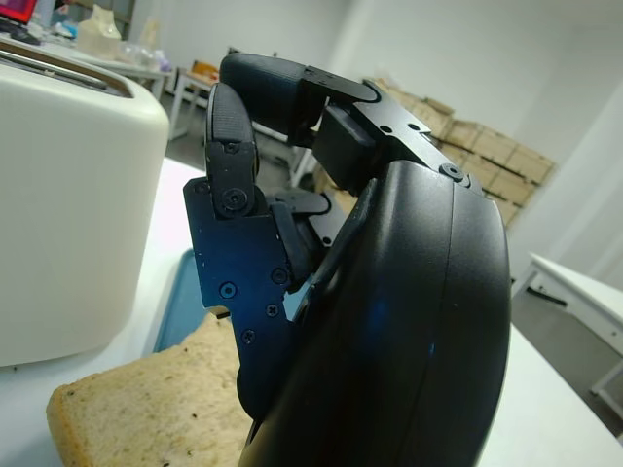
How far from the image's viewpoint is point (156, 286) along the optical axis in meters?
0.29

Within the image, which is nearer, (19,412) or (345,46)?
(19,412)

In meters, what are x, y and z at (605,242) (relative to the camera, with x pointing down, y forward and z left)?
(0.128, 2.829, -2.995)

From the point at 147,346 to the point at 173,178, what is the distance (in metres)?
0.38

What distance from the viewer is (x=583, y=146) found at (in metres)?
2.63

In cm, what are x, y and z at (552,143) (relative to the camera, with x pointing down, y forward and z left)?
(-85.6, 287.1, -246.9)

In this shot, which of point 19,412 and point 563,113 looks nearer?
point 19,412

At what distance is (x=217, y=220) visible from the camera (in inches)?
3.10

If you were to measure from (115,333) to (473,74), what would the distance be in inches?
151.17

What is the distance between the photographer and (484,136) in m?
2.57

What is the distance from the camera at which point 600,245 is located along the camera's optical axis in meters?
2.85

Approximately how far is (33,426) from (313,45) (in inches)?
146.48

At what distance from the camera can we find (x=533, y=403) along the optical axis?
14.29 inches

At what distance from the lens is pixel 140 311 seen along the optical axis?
26.1cm

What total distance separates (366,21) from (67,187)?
11.733 feet

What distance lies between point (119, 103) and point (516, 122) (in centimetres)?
408.8

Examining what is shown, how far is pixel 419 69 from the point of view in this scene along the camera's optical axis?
306.7 cm

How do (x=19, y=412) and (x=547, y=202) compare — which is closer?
(x=19, y=412)

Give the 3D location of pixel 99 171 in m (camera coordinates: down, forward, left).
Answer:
(-0.030, 0.149, 0.104)

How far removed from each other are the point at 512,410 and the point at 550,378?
0.510 ft

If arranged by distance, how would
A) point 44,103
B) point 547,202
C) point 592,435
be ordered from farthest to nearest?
point 547,202, point 592,435, point 44,103

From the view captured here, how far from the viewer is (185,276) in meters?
0.32

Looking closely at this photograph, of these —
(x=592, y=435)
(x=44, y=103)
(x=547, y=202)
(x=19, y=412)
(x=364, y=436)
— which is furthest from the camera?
(x=547, y=202)
